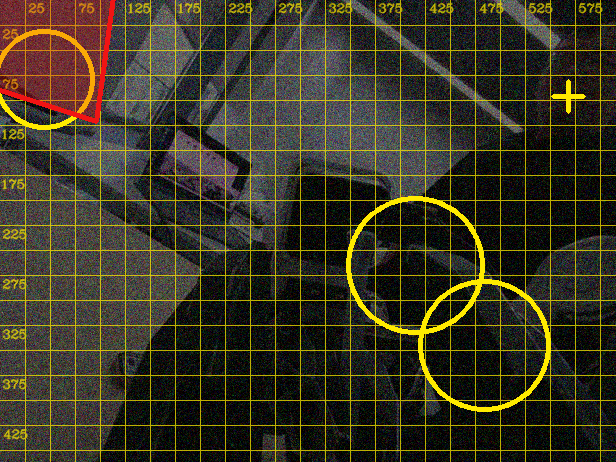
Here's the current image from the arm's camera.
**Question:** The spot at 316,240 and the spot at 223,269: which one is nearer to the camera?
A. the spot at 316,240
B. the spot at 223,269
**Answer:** B

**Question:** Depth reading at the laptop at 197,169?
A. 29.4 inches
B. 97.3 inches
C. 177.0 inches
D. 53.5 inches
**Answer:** D

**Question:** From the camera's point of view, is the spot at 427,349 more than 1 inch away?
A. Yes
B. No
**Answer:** A

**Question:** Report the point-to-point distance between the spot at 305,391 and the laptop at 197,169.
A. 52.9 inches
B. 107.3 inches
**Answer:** A

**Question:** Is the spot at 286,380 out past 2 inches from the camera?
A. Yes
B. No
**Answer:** A

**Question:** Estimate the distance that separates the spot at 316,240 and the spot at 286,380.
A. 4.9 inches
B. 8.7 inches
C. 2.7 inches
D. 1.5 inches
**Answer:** C

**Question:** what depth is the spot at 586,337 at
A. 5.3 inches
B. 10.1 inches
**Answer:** B

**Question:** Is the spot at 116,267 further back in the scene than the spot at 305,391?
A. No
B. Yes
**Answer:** B

